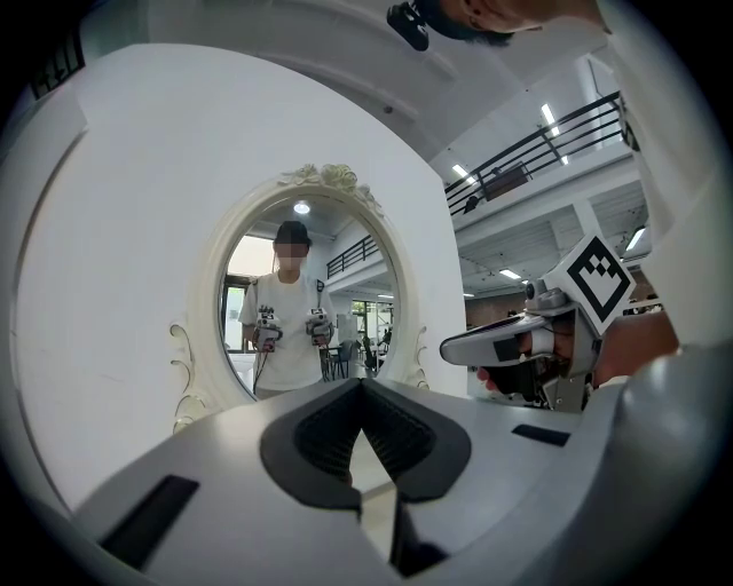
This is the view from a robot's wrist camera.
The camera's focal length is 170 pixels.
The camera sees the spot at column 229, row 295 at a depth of 11 in.
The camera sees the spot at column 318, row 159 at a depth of 17 in.
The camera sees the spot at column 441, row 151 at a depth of 123 in.
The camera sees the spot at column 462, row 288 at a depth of 31 in.
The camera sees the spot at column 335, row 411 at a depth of 3 in.
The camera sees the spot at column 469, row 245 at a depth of 104 in.
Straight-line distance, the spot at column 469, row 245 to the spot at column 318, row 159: 117 in.
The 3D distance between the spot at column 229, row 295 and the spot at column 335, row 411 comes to 13 in.
